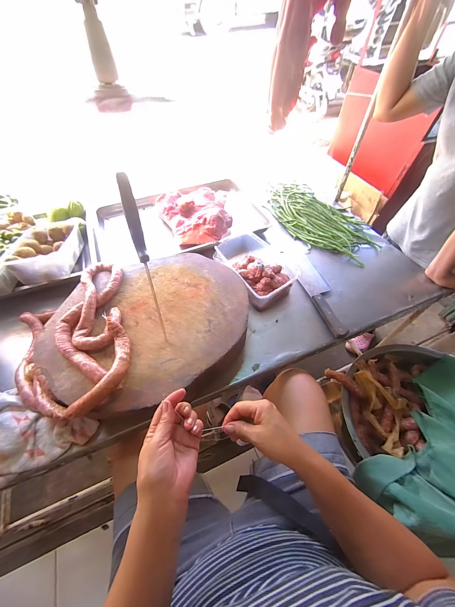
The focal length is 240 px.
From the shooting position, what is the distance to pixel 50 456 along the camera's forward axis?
1.525ft

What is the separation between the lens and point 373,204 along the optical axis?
1.462m

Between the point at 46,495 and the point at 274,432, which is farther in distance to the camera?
the point at 46,495

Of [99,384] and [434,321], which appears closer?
[99,384]

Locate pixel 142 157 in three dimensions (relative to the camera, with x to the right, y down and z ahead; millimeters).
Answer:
(-461, -790, 1298)

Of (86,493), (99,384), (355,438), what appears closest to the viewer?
(99,384)

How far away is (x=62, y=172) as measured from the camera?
46.02 inches

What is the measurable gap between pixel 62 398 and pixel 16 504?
950 mm

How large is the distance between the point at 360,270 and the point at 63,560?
1.429m

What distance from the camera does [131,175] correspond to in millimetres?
1318

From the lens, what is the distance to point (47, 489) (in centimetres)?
100.7

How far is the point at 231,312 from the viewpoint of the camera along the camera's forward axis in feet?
1.853

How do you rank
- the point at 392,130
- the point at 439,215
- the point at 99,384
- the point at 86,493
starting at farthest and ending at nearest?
1. the point at 392,130
2. the point at 86,493
3. the point at 439,215
4. the point at 99,384

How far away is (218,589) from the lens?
29.1 centimetres

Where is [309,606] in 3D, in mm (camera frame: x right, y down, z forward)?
(72, 269, 214)

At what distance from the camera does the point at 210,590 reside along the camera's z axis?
0.976 ft

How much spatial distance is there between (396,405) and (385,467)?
0.182 metres

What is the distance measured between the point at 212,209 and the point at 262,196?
312mm

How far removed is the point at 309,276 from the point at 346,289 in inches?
4.44

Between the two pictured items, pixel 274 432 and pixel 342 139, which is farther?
pixel 342 139

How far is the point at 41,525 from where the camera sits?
0.923 metres

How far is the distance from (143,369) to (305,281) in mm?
516

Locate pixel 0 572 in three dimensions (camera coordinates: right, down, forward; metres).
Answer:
(-0.808, 0.954, 0.855)
